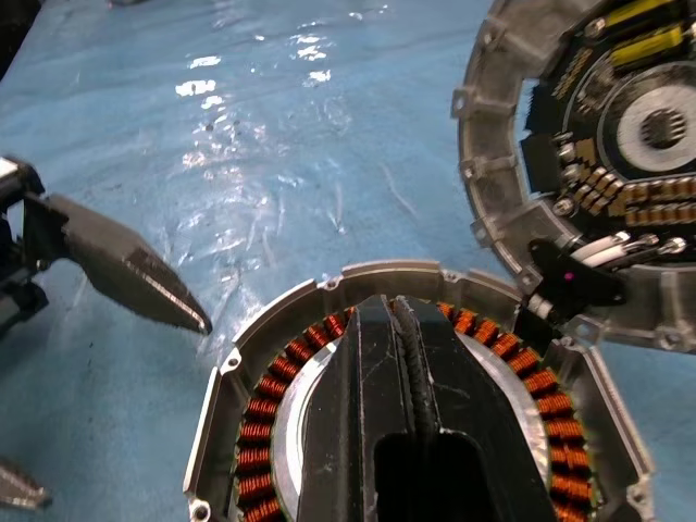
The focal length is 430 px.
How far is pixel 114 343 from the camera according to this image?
0.165 meters

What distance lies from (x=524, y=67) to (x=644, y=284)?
0.053 m

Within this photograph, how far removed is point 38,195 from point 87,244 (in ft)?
0.104

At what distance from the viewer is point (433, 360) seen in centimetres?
7.0

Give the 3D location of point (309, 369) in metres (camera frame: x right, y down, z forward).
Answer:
(-0.008, 0.030, 0.121)

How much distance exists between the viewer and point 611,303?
0.093 meters

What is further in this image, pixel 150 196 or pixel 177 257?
pixel 150 196

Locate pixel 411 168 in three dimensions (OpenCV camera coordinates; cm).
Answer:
(3.8, -5.0, 22.5)

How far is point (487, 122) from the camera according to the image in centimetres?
10.6

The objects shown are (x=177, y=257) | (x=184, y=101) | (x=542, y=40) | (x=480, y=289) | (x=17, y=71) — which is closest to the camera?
(x=542, y=40)

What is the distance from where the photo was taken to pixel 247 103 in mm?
313

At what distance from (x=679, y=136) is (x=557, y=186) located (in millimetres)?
24

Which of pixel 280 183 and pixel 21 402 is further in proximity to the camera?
pixel 280 183

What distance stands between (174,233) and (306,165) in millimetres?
79

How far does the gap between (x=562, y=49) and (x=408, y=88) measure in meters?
0.221

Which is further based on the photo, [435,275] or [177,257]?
[177,257]

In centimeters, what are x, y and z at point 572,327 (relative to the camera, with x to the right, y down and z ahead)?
(5.6, 1.5, 10.2)

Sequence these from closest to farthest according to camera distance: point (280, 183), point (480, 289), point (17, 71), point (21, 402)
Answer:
1. point (480, 289)
2. point (21, 402)
3. point (280, 183)
4. point (17, 71)

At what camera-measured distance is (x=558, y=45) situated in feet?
0.294

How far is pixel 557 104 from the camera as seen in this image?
0.095 meters

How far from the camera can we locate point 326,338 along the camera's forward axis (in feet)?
0.411

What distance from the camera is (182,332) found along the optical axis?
0.539 ft

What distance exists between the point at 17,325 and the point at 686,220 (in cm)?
22.1
